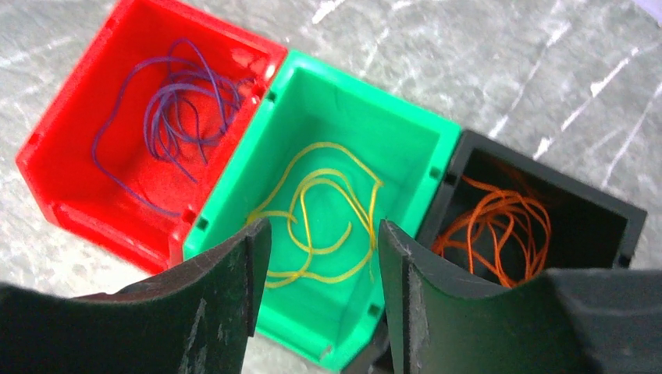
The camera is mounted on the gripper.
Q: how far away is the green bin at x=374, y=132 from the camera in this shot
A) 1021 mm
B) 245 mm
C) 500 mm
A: B) 245 mm
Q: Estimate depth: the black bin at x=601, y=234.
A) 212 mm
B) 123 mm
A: A) 212 mm
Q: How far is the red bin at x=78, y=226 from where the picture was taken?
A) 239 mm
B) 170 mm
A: A) 239 mm
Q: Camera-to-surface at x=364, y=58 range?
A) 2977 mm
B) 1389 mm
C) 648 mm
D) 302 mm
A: D) 302 mm
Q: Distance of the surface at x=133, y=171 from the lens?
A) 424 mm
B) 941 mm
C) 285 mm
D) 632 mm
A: C) 285 mm
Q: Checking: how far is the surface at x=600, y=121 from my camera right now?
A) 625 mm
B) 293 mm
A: B) 293 mm
